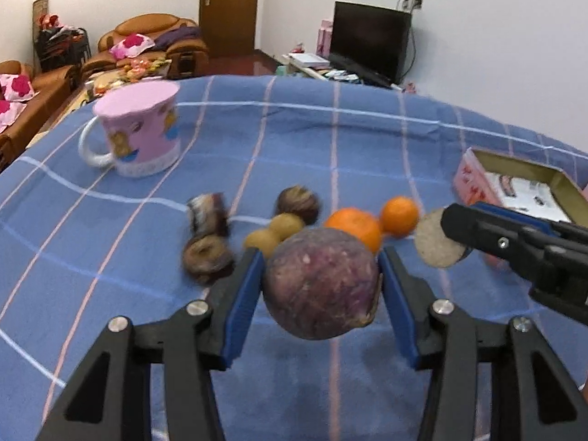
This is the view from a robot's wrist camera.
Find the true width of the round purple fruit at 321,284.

4.6 centimetres.

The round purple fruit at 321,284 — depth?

9.5 centimetres.

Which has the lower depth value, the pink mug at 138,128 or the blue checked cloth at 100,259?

The blue checked cloth.

